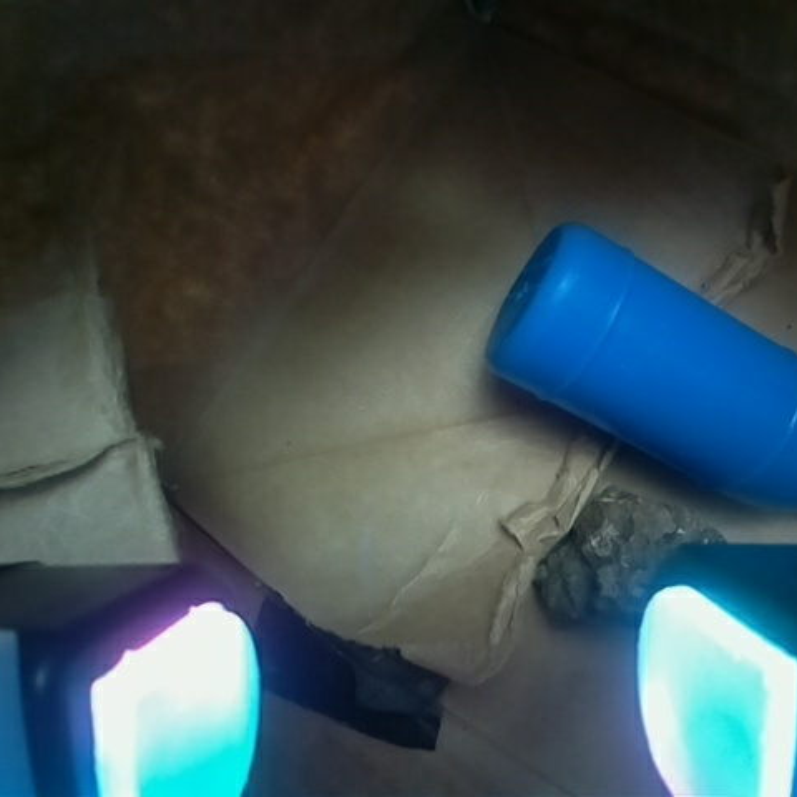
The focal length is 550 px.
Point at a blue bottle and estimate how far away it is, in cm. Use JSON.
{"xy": [598, 332], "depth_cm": 10.1}
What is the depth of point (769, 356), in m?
0.10
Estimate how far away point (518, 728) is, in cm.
12.6
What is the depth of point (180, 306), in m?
0.12
